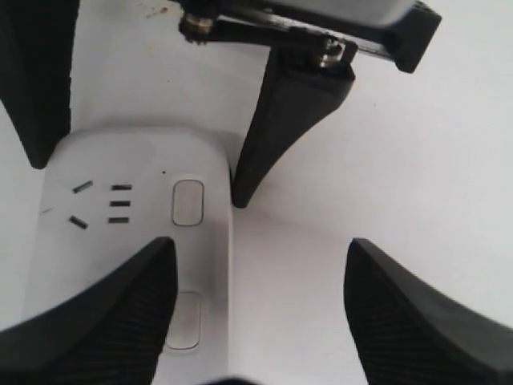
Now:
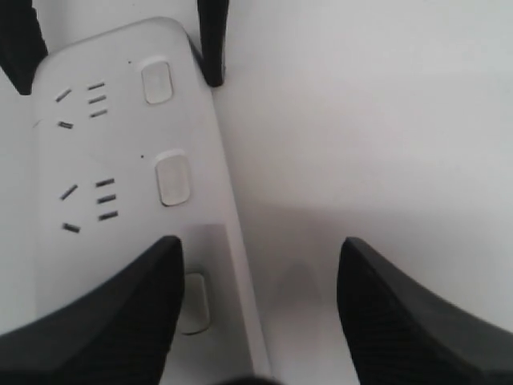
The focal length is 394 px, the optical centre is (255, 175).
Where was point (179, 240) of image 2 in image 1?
on the gripper
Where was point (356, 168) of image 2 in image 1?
hidden
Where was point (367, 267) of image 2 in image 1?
on the gripper
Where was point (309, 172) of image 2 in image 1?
[309, 319]
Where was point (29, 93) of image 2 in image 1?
[42, 168]
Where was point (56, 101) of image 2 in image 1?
[73, 191]
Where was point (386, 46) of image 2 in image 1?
[402, 207]
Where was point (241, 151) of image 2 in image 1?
[247, 279]
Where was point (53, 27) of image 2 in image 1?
[73, 77]
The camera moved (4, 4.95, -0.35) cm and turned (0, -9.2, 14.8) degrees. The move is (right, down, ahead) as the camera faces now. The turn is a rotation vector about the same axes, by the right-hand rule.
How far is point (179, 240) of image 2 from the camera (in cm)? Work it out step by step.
In image 1: it moves with the camera, so can't triangulate
Depth by eye ≈ 11.4 cm
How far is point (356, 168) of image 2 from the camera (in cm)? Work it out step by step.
In image 1: hidden, so can't triangulate
Depth by eye ≈ 15.7 cm
